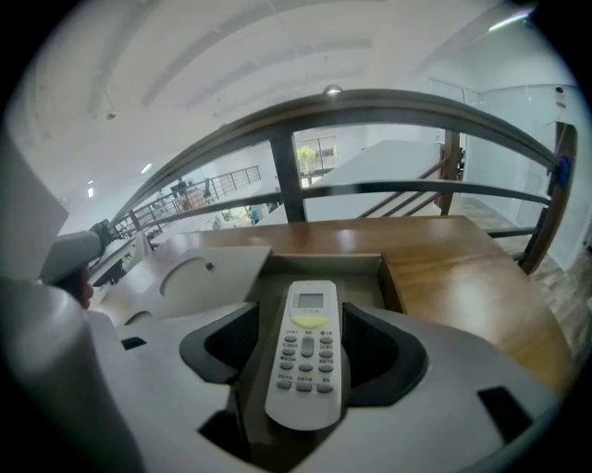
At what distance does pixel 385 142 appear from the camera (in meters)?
1.369

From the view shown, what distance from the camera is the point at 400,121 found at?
23.0 cm

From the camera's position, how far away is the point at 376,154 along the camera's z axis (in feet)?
4.691

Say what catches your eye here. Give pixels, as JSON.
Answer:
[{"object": "remote control", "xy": [306, 347]}, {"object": "open grey container", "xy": [318, 267]}]

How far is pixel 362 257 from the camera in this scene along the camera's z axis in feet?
0.522

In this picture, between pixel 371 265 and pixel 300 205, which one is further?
pixel 300 205

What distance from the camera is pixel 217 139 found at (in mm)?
332

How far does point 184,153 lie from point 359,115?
0.556m

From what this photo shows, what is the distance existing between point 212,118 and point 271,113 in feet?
20.738

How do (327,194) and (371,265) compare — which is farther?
(327,194)

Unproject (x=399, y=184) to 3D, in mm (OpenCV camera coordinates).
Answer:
(278, -140, 318)

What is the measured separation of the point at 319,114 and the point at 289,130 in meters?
0.084

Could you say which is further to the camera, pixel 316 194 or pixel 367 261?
pixel 316 194

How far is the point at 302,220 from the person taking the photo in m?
0.430

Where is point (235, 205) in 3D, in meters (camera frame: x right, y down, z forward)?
(-0.225, -0.112, 0.486)

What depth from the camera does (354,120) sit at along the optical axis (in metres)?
0.258

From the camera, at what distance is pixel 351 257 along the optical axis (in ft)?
0.536

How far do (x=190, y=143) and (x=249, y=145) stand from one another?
5.894 metres
